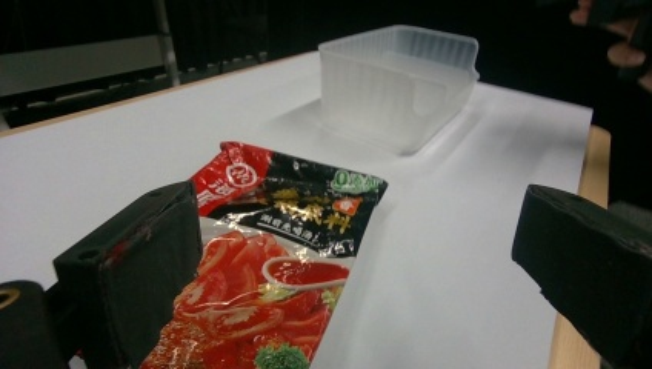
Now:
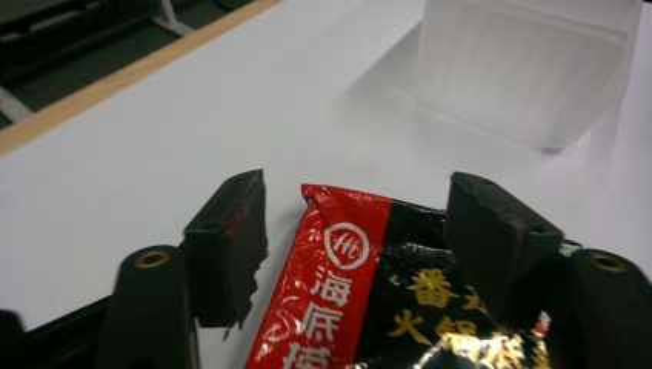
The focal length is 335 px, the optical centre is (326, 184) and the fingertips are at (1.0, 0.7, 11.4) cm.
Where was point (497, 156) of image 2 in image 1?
[367, 154]
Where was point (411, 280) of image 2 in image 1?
[275, 191]
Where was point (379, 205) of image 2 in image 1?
[265, 155]
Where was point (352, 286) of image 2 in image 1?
[236, 190]
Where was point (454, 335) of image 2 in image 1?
[283, 203]
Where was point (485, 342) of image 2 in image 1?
[302, 209]
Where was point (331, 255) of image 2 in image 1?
[229, 177]
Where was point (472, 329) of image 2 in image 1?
[296, 202]
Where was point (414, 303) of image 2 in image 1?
[270, 197]
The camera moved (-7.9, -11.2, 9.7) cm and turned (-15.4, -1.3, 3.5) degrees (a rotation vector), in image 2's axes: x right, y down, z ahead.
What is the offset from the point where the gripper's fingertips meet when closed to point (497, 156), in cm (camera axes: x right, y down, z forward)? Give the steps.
Same point in image 1: (367, 154)
Lens distortion: small
With the camera's turn undone = (367, 154) rotated by (15.4, 1.3, -3.5) degrees = (373, 55)
Disparity in x = 373 − 497 = -124 px
Pixels from centre = 373 − 326 = 47 px
Depth = (focal length × move right − pixels from centre × move ahead) ÷ disparity = (335 × (-7.9) − 47 × 9.7) ÷ (-124) = (-2646.5 − 455.9) ÷ (-124) = -3102.4 ÷ (-124) = 25.0 cm
Right of the camera = (x − centre x) × depth ÷ focal length = (497 − 326) × 25.0 ÷ 335 = 12.8 cm
Down from the camera = (y − centre y) × depth ÷ focal length = (156 − 184) × 25.0 ÷ 335 = -2.1 cm
Offset = (right, down, depth) − fingertips = (12.8, -2.1, 25.0) − (1.0, 0.7, 11.4) = (11.8, -2.8, 13.6) cm
Between the fingers? no
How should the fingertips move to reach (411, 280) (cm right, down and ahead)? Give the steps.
Same point in image 1: (275, 191)
Lens distortion: small
With the camera's turn undone = (275, 191) rotated by (15.4, 1.3, -3.5) degrees = (279, 102)
Disparity in y = 102 − 280 = -178 px
Pixels from centre = 102 − 184 = -82 px
Depth = (focal length × move down − pixels from centre × move ahead) ÷ disparity = (335 × (-11.2) − (-82) × 9.7) ÷ (-178) = (-3752 − (-795.4)) ÷ (-178) = -2956.6 ÷ (-178) = 16.6 cm
Right of the camera = (x − centre x) × depth ÷ focal length = (411 − 326) × 16.6 ÷ 335 = 4.2 cm
Down from the camera = (y − centre y) × depth ÷ focal length = (280 − 184) × 16.6 ÷ 335 = 4.8 cm
Offset = (right, down, depth) − fingertips = (4.2, 4.8, 16.6) − (1.0, 0.7, 11.4) = (3.2, 4.1, 5.2) cm
Between the fingers? no
